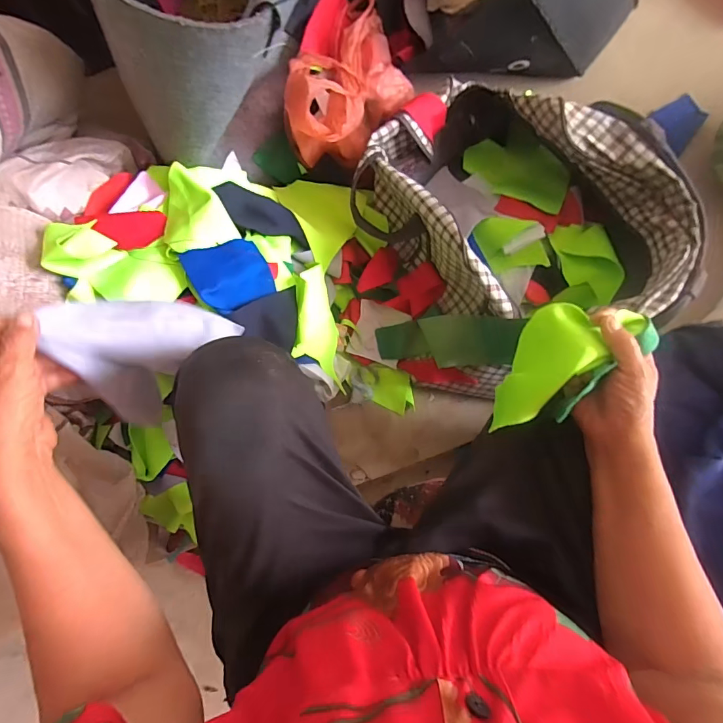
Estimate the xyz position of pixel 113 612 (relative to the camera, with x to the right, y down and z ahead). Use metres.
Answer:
(-0.176, 0.178, 0.285)

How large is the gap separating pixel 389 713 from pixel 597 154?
0.67 m

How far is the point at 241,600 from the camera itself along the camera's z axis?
1.108ft

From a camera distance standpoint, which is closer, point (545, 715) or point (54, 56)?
point (545, 715)

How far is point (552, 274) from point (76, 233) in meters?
0.67

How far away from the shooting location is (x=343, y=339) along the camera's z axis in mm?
687

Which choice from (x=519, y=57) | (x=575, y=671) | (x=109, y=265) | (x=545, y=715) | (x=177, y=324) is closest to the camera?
(x=545, y=715)

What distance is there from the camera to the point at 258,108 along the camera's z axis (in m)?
0.69

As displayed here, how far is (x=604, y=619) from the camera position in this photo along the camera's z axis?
1.194 ft

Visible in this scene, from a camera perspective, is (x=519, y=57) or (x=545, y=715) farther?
(x=519, y=57)

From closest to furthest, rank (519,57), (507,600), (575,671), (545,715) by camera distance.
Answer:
(545,715) → (575,671) → (507,600) → (519,57)

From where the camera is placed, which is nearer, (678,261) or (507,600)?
(507,600)

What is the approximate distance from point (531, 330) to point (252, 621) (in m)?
0.37

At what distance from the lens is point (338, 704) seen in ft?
0.67

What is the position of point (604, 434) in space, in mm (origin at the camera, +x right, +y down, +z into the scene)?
(221, 68, 401)

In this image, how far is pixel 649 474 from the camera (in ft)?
1.24

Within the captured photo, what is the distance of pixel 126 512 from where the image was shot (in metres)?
0.51

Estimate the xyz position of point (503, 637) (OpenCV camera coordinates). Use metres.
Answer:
(0.083, 0.163, 0.250)

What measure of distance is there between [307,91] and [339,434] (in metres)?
0.51

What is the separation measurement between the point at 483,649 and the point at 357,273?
1.782 ft

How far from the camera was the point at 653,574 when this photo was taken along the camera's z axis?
35.1 cm

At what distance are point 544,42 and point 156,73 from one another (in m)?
0.56

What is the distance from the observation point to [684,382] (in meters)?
0.63
